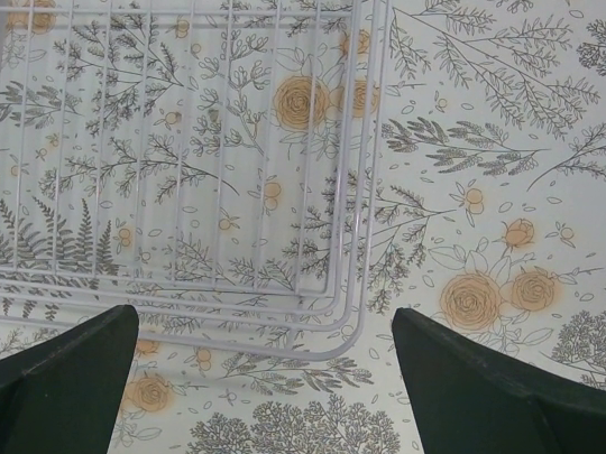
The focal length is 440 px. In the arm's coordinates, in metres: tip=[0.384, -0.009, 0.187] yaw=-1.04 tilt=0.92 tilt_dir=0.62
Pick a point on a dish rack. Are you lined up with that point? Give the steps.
Dish rack: at (185, 113)
Where the gripper would land if it went straight down: (295, 298)
Offset right in the picture: about -0.081 m
Offset up in the picture: about 0.137 m
Picture right, in the arm's axes = (cos(yaw), sin(yaw)) = (cos(-1.04), sin(-1.04)) = (0.506, -0.862)
Picture up, in the arm's axes = (-sin(yaw), cos(yaw)) = (0.862, 0.506)
Move = offset right * picture right + offset up * picture up = -0.081 * (0.506, -0.862) + 0.137 * (0.862, 0.506) = (0.077, 0.139) m
New position = tip + move = (0.384, -0.009) + (0.077, 0.139) = (0.461, 0.130) m
Distance to move = sqrt(0.077^2 + 0.139^2) = 0.159 m
Lined up (within 0.02 m)? 0.159 >= 0.02, so no
